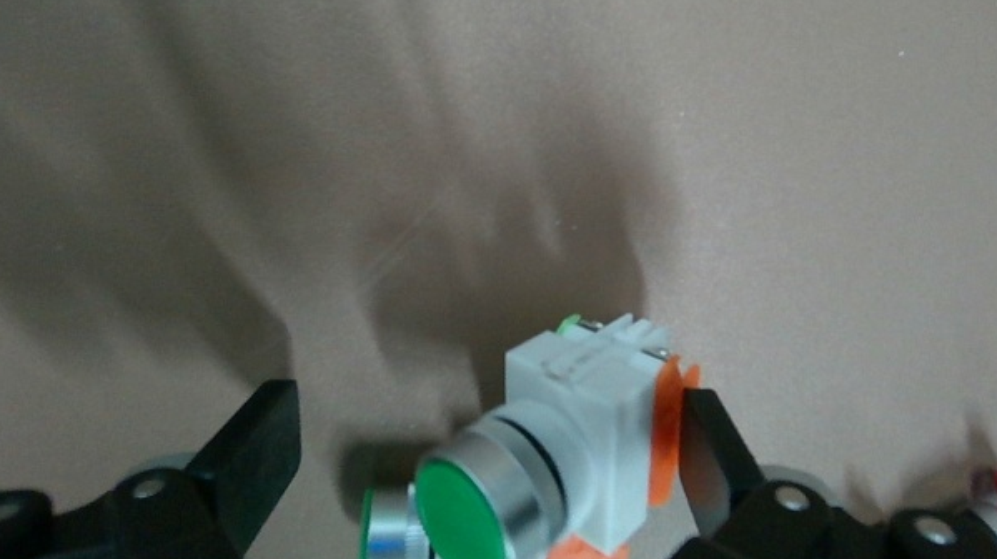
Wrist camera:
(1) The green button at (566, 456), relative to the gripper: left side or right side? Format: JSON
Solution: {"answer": "right"}
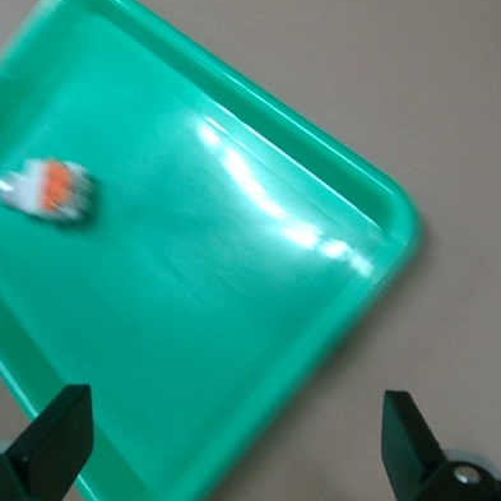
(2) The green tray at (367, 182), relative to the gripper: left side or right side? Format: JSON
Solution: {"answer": "right"}
